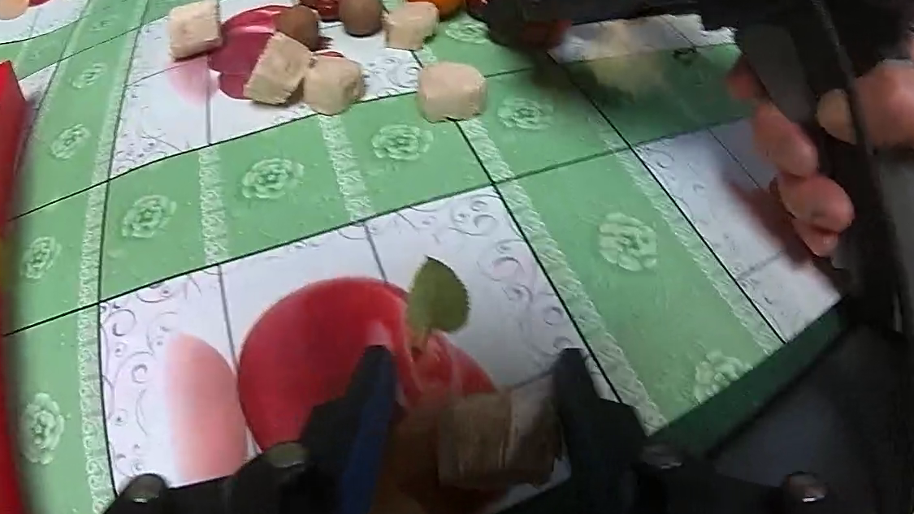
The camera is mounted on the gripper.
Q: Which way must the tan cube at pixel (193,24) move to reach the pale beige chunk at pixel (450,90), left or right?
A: right
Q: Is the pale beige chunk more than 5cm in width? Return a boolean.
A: False
